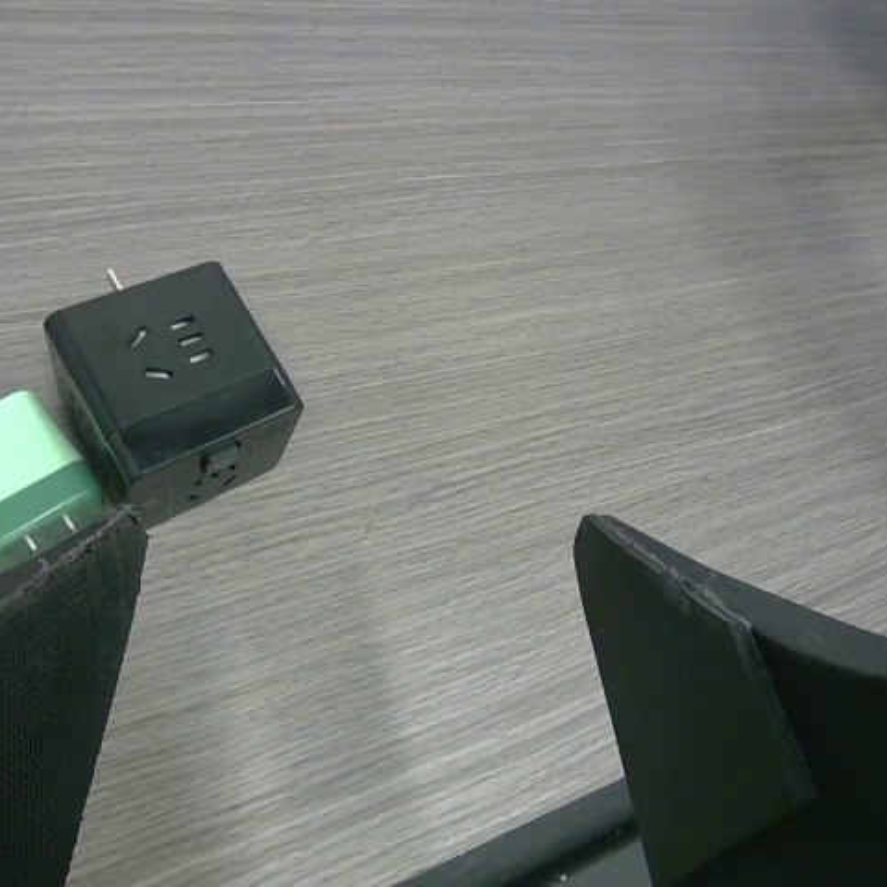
Q: If the gripper moves 40 mm forward, will its fingertips overshoot the light green plug at (12, 485)?
A: nope
Q: Is my hand over to the left of the light green plug at (12, 485)?
A: nope
Q: Moving the gripper left: does that take it away from the black cube socket at (170, 388)?
A: nope
